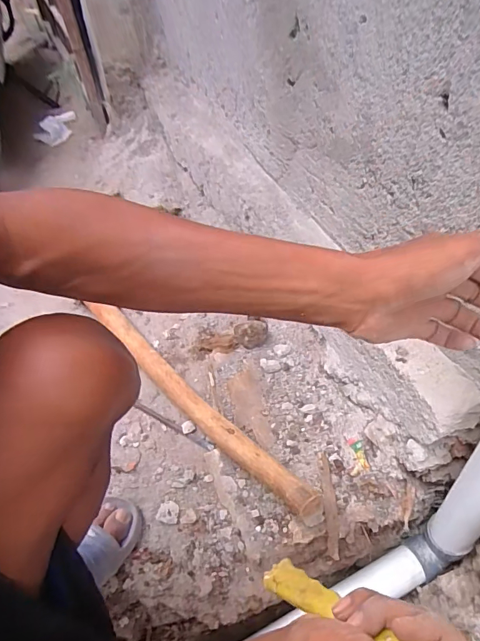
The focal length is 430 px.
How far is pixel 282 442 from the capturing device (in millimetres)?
636

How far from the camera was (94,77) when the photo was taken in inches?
64.97

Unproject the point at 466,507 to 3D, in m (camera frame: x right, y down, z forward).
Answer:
(0.290, 0.243, 0.487)

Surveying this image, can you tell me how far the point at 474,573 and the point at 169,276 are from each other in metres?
0.542

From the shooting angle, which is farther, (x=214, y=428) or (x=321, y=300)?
(x=214, y=428)

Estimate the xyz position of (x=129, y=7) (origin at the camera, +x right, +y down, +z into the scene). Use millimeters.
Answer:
(-285, -817, 1368)

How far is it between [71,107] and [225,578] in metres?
1.806

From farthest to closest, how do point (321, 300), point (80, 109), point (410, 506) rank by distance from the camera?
point (80, 109) > point (410, 506) > point (321, 300)

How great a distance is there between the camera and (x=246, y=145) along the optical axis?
999mm

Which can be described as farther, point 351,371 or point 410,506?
point 351,371

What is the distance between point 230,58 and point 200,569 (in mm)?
953

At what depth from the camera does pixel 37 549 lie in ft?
1.060

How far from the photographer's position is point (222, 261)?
299 mm

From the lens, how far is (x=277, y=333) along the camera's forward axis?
2.617 feet

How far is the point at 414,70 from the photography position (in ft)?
1.529

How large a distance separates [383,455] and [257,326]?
1.031ft

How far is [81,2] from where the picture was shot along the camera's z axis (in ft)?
5.007

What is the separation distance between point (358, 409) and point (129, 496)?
380 mm

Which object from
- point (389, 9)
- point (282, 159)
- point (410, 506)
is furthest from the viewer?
point (282, 159)

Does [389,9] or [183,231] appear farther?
[389,9]

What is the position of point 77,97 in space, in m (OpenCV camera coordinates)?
(-0.576, -0.771, 1.798)

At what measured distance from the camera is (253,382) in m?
0.723

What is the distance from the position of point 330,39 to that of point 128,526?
704mm
